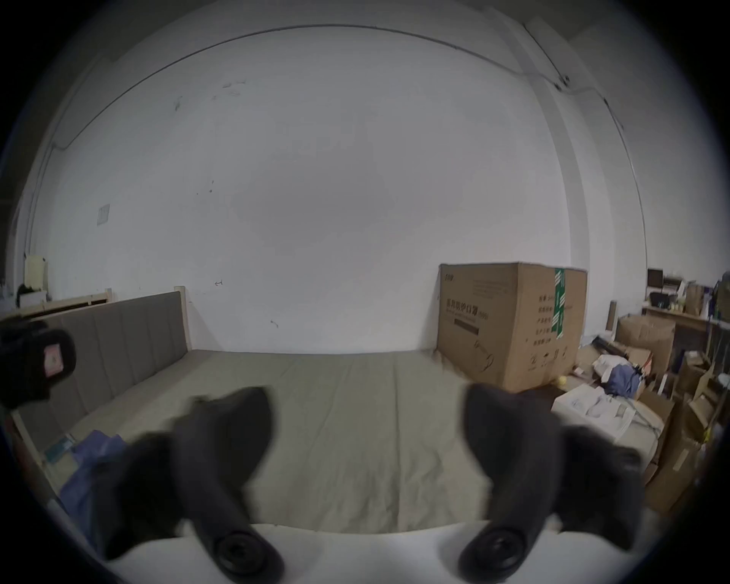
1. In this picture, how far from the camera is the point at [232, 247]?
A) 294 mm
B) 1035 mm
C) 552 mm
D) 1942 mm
B) 1035 mm
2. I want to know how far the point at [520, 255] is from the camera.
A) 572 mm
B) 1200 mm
B) 1200 mm
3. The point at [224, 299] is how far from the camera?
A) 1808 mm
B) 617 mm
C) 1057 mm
C) 1057 mm
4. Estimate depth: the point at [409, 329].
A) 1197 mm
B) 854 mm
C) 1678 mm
A) 1197 mm
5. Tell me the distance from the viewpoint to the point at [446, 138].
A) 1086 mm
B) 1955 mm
A) 1086 mm
